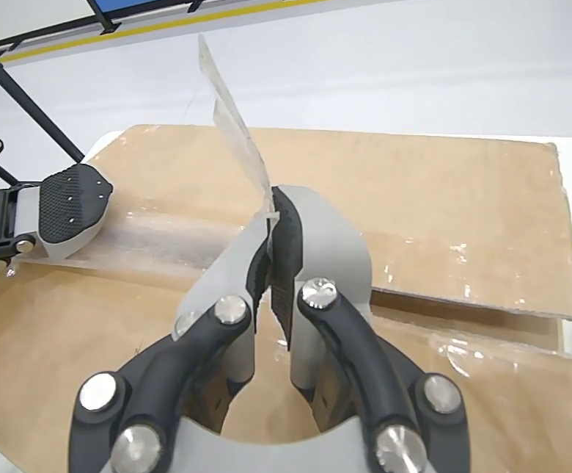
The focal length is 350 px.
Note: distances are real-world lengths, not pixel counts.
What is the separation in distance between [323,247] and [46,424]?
0.189 metres

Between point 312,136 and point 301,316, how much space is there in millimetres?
183

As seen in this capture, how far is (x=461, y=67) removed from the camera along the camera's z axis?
1376 mm

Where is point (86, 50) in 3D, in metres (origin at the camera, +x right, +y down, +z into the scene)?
(-1.447, -1.306, 2.365)

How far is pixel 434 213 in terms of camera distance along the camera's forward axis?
0.191 meters

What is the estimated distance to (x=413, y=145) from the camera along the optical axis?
0.219 metres

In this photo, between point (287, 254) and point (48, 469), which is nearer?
point (287, 254)

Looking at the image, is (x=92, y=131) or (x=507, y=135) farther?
(x=92, y=131)

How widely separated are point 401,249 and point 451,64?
1544 millimetres

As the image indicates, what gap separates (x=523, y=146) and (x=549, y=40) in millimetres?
1666

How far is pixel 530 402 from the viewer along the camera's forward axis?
14.5cm

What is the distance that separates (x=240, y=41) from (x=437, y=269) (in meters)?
2.087

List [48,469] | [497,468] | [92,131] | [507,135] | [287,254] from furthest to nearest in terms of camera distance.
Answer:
[92,131]
[507,135]
[48,469]
[497,468]
[287,254]

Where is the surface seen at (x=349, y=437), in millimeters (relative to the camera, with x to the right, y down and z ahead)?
(11, 35, 66)

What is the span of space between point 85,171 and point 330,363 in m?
0.241

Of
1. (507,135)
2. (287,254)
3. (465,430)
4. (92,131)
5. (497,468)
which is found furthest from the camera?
(92,131)

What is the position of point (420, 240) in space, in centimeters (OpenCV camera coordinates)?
(6.8, 0.4, 18.4)

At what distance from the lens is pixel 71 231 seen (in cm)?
22.8

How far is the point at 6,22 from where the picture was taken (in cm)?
257.1

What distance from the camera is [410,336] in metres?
0.169

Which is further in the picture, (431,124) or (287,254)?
(431,124)

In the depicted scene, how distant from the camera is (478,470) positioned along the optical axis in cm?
13.9

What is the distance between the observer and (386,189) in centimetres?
20.6
